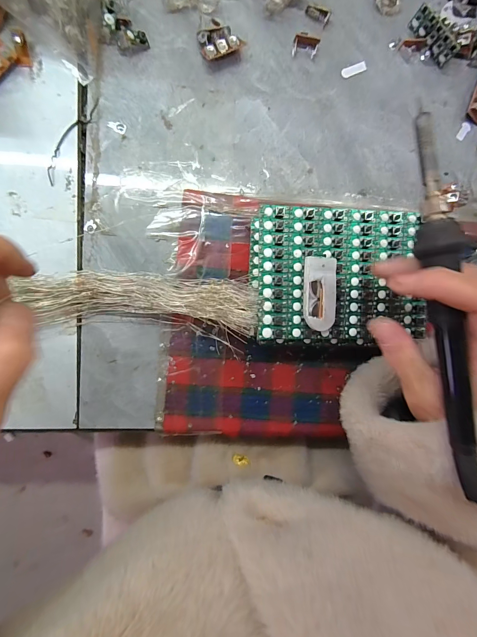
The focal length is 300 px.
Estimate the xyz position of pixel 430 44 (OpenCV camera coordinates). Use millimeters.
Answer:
(164, -235, 259)

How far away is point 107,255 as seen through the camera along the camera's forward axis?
0.25m

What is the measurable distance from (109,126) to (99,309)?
14.6 cm

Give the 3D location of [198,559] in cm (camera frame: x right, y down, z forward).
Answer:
(-2.3, 14.0, 17.6)

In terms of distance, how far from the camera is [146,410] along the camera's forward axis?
25.8cm

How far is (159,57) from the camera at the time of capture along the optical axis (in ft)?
0.80

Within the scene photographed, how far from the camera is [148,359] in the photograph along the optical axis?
0.841ft

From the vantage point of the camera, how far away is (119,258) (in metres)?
0.25

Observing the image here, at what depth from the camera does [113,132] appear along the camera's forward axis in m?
0.24

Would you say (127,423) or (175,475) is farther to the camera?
(175,475)

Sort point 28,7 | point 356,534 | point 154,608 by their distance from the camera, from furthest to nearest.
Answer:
point 28,7 → point 356,534 → point 154,608

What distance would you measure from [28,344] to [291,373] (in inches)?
7.74

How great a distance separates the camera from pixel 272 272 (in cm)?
21.5

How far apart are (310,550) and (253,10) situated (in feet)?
1.29

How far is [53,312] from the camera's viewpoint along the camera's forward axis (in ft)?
0.77

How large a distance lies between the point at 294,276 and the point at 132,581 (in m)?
0.21

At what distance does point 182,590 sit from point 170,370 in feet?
0.46

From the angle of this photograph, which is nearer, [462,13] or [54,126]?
[54,126]

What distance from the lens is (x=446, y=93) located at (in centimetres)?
27.0

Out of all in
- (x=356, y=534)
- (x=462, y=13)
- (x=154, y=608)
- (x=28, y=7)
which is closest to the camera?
(x=154, y=608)

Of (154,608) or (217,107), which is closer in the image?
(154,608)

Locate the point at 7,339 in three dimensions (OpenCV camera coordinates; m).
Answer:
(-0.098, 0.009, 0.128)

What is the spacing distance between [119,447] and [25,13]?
38.8 cm
